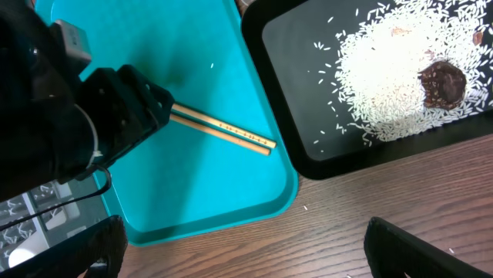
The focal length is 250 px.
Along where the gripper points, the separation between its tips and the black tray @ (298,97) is 199 mm.
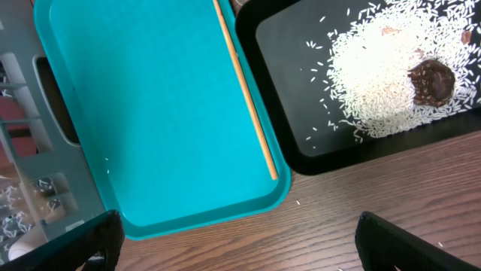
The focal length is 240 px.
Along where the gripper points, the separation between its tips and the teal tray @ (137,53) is 283 mm.
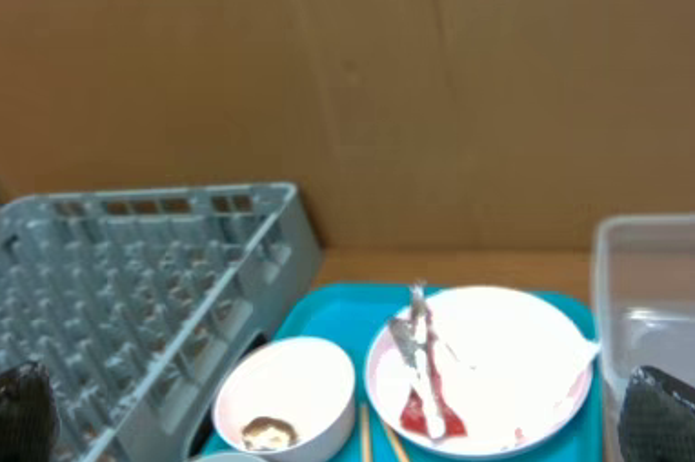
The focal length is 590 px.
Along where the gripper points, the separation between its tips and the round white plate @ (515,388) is 298 mm.
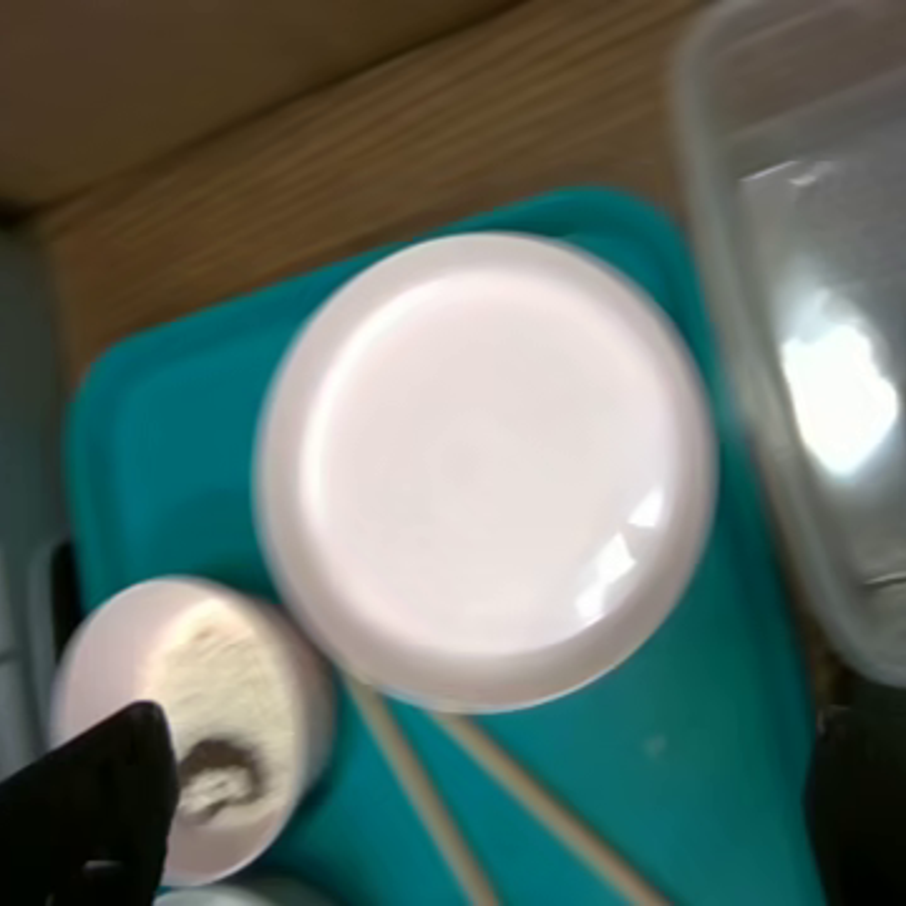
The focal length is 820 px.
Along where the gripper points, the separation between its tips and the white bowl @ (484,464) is 231 mm.
